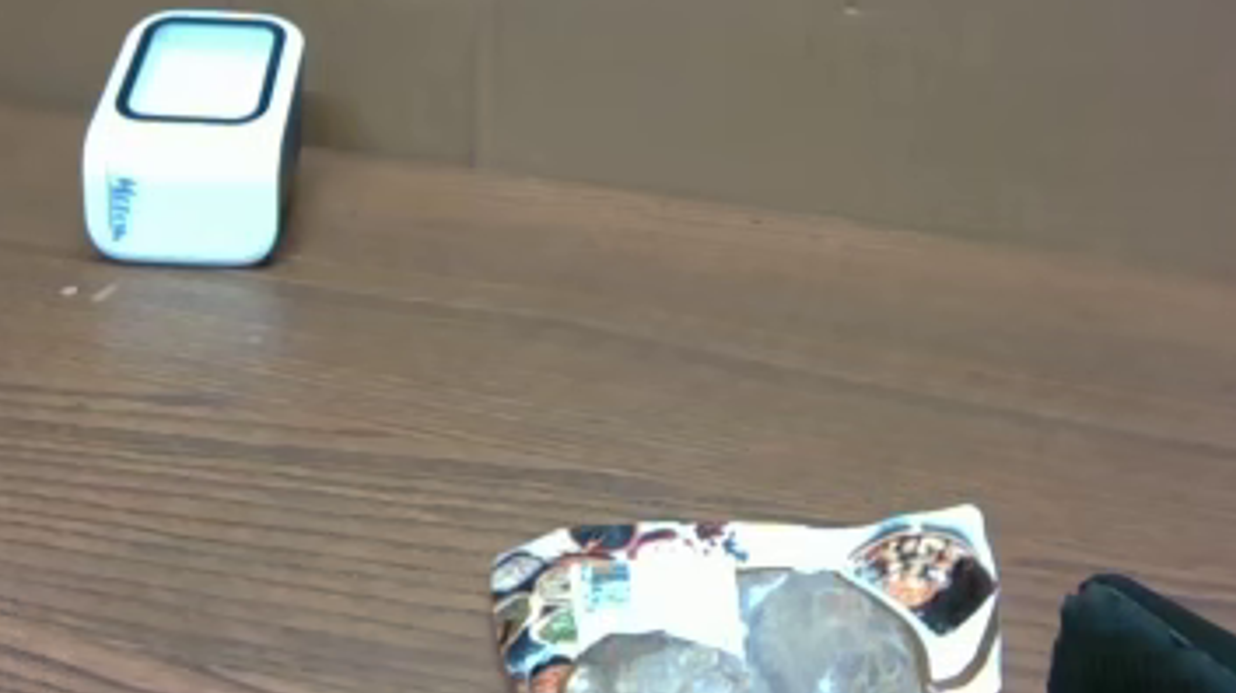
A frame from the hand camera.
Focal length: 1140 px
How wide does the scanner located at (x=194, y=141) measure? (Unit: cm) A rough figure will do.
10

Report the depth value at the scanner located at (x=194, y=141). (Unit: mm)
513

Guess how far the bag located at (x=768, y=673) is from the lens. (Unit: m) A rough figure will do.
0.29

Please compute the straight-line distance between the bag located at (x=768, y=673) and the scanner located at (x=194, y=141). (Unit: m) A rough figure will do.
0.34

